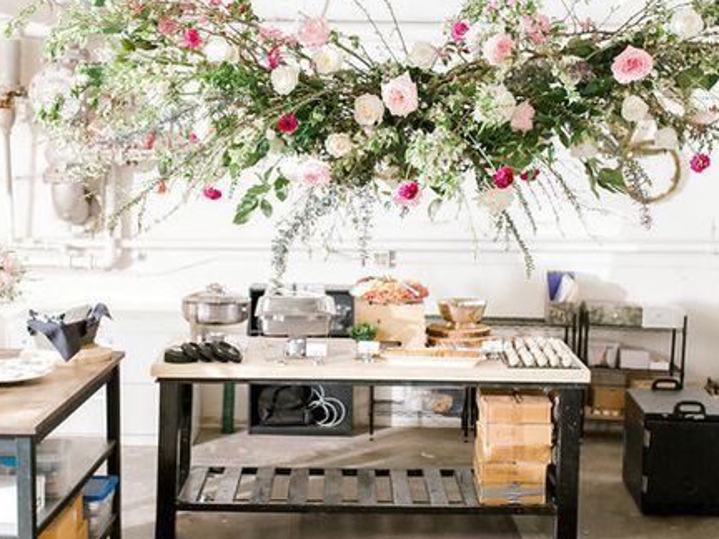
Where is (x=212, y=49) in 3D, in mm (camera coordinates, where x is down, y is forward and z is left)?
(-529, 2590, 353)

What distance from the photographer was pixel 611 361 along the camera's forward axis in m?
7.40

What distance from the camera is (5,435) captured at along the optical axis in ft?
12.5

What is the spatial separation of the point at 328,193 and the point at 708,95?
103cm

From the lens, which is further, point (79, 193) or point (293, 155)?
point (79, 193)

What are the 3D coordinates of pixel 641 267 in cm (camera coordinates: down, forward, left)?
(-2, 775, -201)

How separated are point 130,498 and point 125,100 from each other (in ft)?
12.8

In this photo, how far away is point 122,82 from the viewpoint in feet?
8.61

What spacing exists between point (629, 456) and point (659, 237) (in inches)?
80.1

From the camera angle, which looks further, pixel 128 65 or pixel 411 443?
pixel 411 443

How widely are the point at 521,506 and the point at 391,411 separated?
237 cm

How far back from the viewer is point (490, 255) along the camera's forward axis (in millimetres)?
7695

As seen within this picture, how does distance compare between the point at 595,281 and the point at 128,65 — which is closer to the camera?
the point at 128,65

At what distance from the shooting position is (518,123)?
265 centimetres

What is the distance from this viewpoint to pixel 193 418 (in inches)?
293

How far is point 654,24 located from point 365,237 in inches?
35.4

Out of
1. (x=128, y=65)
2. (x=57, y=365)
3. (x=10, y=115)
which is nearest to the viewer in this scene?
(x=128, y=65)

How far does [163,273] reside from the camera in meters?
7.73

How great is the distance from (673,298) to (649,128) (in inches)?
209

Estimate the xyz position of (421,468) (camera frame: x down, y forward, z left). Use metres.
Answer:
(1.14, 6.20, -0.36)

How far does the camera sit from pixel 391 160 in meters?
2.77

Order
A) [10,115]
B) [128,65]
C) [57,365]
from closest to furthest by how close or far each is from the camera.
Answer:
[128,65]
[57,365]
[10,115]

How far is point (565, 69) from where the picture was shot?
2641mm
